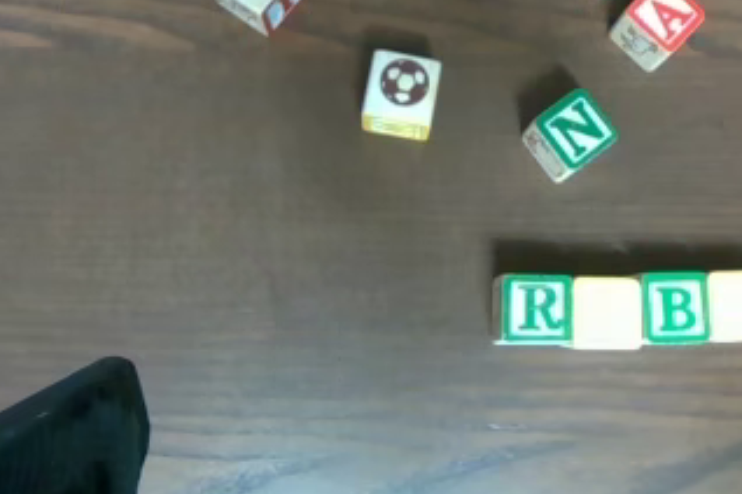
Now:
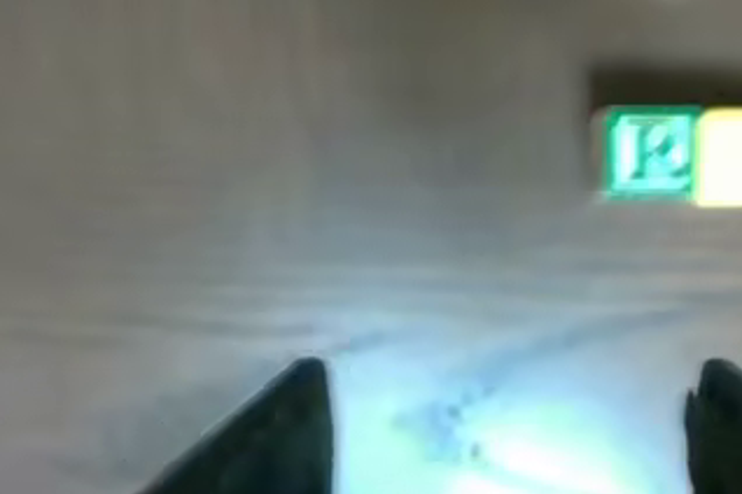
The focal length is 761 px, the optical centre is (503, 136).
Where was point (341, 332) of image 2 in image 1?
[285, 457]
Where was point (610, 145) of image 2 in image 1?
[503, 303]
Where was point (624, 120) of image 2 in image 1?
[514, 284]
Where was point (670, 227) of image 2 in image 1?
[552, 368]
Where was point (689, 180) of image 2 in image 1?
[564, 331]
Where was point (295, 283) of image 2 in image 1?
[248, 413]
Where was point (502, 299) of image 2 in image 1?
[419, 429]
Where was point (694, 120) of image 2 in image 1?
[567, 284]
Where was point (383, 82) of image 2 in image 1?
[333, 251]
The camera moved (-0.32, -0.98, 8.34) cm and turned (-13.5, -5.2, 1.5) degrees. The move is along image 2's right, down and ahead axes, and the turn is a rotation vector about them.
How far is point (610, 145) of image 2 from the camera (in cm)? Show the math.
Same point in image 1: (503, 303)
Lens distortion: small
Corrected for the turn = (503, 303) rotated by (13.5, 5.2, -1.5) degrees = (574, 120)
Parallax in x = 574 - 610 = -36 px
Pixels from centre = 574 - 503 = 71 px
Depth = (focal length * move right - pixels from centre * move ahead) / parallax = (761 * (-0.32) - 71 * 8.34) / (-36) = (-243.52 - 592.14) / (-36) = -835.66 / (-36) = 23.2 cm
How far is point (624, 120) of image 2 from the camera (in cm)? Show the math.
Same point in image 1: (514, 284)
Lens distortion: small
Corrected for the turn = (514, 284) rotated by (13.5, 5.2, -1.5) degrees = (584, 102)
Parallax in x = 584 - 624 = -40 px
Pixels from centre = 584 - 503 = 81 px
Depth = (focal length * move right - pixels from centre * move ahead) / parallax = (761 * (-0.32) - 81 * 8.34) / (-40) = (-243.52 - 675.54) / (-40) = -919.06 / (-40) = 23.0 cm
